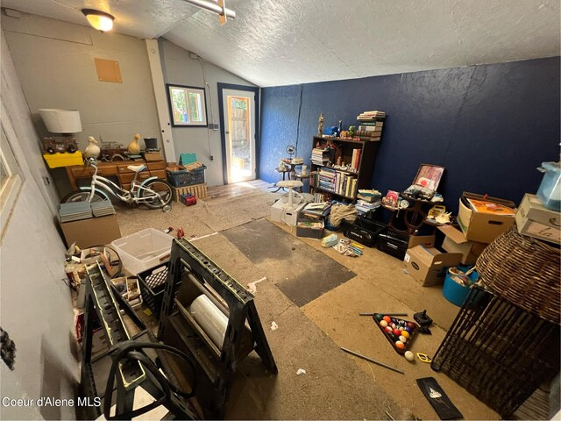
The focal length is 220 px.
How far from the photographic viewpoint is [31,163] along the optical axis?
1922 mm

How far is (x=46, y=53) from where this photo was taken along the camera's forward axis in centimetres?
269

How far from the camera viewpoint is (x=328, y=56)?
2576mm

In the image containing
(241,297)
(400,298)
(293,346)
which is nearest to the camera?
(241,297)

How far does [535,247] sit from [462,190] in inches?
61.5

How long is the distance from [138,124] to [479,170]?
14.9 ft

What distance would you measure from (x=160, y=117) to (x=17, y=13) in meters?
1.65

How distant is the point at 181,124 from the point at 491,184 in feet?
14.4

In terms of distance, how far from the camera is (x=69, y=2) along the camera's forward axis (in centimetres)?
216

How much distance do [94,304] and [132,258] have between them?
0.82 m

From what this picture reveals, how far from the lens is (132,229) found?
2855 millimetres

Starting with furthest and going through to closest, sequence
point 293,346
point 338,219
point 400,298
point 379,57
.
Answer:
point 338,219, point 379,57, point 400,298, point 293,346

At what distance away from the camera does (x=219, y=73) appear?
4031 millimetres

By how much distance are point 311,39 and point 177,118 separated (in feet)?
8.64

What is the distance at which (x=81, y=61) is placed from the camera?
2.91 m

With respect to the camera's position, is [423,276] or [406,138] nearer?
[423,276]

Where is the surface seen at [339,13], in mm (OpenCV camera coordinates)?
(496, -1649, 1836)

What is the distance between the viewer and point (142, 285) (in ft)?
5.30

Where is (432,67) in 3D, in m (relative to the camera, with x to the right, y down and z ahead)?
(1.56, -1.46, 2.25)

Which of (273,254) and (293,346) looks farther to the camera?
(273,254)

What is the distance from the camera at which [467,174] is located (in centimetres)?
223

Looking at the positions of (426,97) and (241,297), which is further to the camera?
(426,97)

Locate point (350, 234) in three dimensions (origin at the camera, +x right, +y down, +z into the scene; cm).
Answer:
(91, 31, 285)
